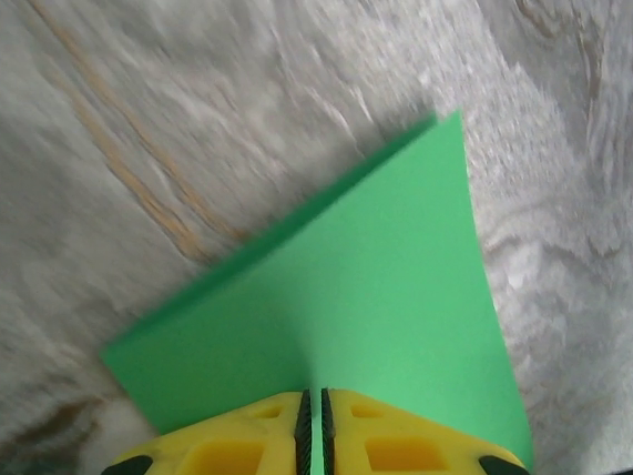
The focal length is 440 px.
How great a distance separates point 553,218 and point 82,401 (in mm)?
162

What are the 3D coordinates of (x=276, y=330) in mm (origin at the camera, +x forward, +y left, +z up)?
(87, 8, -19)

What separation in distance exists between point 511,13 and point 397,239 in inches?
3.25

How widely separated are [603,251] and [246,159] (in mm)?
187

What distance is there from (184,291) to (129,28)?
4.3 centimetres

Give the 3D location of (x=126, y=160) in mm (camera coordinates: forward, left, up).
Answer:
(68, 30, 12)

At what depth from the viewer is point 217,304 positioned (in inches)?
3.07

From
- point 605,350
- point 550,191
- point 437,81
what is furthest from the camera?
point 605,350

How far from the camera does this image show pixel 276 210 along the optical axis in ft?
0.28

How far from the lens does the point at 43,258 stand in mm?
62

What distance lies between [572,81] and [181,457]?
178mm

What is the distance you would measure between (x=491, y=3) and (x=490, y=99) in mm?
26

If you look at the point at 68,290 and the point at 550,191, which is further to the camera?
the point at 550,191

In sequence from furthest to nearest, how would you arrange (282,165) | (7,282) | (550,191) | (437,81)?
(550,191), (437,81), (282,165), (7,282)

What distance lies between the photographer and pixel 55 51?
6.1 cm

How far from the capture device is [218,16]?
0.08m

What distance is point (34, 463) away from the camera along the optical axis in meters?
0.06

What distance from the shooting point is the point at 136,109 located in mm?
68

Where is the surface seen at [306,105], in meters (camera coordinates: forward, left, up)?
(0.089, 0.002, 0.027)

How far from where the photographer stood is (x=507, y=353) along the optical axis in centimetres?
15.1

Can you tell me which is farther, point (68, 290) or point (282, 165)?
point (282, 165)

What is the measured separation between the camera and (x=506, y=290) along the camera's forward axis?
0.15m
